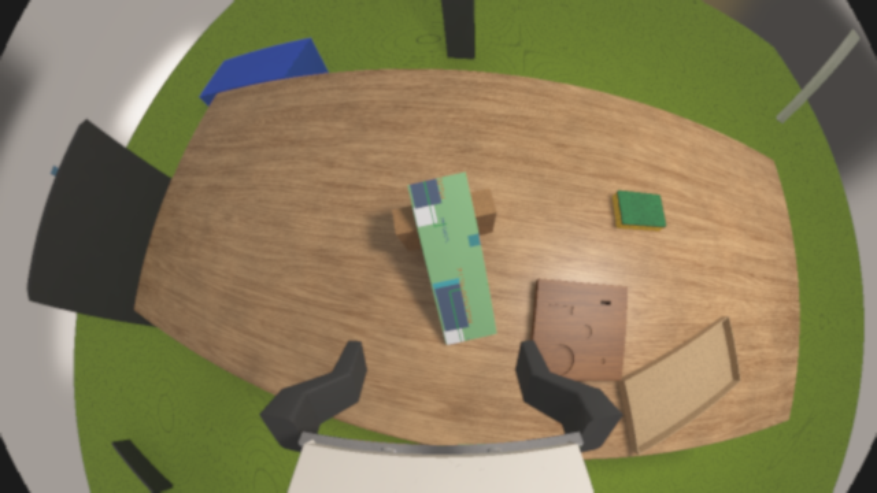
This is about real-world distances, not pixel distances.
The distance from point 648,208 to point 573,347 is 10.5 in.
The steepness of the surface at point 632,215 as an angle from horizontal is 0°.
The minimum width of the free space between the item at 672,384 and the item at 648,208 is 7.8 in.
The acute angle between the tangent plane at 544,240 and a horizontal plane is 0°.
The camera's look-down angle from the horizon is 73°.
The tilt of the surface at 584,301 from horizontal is 0°.
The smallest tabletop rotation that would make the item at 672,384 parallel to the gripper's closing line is 16°.
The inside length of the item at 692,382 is 10.1 in.
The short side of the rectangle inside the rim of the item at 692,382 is 5.2 in.
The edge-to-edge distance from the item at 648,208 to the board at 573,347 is 3.9 in.
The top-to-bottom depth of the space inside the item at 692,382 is 0.9 in.
